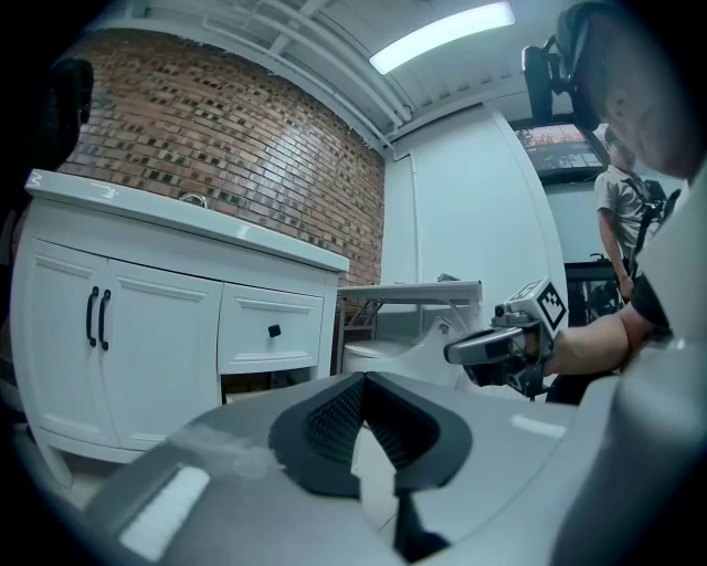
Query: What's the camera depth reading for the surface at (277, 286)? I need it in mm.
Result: 431 millimeters
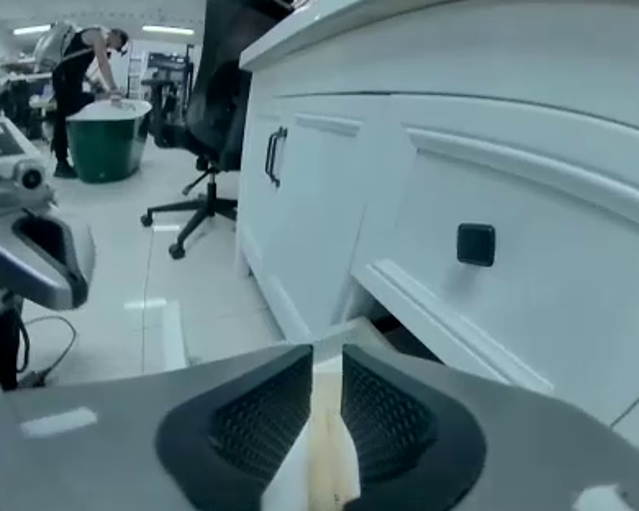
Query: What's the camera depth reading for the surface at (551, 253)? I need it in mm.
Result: 121 millimeters
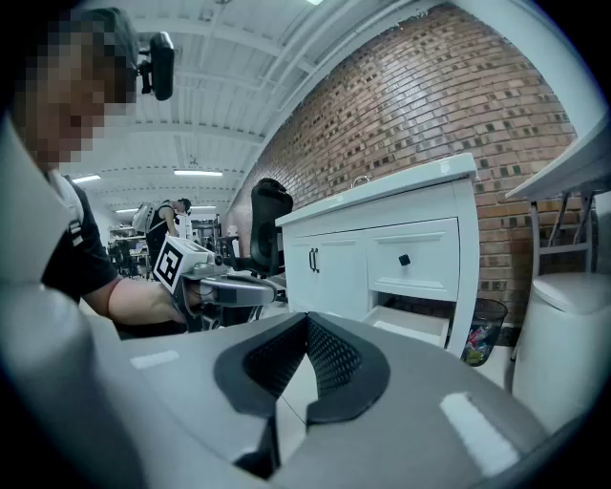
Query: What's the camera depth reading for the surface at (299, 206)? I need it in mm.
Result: 1634 millimeters
